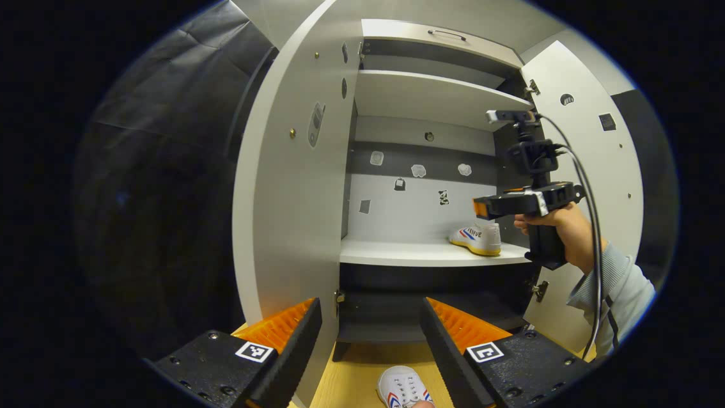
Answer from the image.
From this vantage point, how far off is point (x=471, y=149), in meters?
~0.629 m
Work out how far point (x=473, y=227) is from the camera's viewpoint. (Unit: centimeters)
~42.6 cm
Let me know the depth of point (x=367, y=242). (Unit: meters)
~0.546 m
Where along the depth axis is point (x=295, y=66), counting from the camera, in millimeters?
~110 mm
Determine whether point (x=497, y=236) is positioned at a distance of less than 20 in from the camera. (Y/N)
Y
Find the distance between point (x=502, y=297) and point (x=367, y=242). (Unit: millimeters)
~475 mm
